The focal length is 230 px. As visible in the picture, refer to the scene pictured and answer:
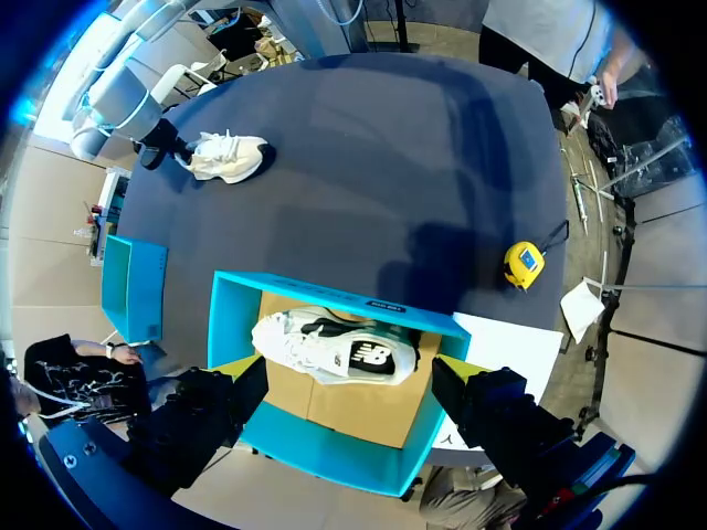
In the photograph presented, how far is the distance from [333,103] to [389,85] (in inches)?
5.57

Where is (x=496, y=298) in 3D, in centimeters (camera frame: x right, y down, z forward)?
(25.5, 5.0, 35.2)

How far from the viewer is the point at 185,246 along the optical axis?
0.535 m

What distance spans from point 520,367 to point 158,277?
3.116 feet

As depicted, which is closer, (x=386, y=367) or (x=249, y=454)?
(x=386, y=367)

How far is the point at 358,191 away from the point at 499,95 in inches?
17.36

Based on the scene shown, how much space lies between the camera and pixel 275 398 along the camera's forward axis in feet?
1.431

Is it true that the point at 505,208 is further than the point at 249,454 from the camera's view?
No

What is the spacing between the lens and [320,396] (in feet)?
1.355

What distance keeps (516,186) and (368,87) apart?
396 mm

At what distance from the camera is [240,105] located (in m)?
0.526

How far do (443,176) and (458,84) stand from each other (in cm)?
28.0

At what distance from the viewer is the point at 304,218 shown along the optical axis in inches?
17.49

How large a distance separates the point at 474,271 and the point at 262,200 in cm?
45.0

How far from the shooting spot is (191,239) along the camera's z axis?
528 millimetres

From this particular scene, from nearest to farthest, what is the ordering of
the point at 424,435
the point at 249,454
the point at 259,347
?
1. the point at 424,435
2. the point at 259,347
3. the point at 249,454

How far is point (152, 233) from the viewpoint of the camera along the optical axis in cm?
59.4

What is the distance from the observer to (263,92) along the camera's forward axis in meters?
0.506

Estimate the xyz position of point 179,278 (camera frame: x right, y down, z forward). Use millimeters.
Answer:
(-491, 24, 536)

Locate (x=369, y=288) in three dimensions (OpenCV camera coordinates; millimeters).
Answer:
(32, 32, 407)

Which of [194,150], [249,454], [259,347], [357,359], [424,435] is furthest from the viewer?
[249,454]

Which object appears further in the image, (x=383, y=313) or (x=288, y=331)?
(x=288, y=331)

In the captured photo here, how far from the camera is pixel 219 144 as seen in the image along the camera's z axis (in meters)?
0.420
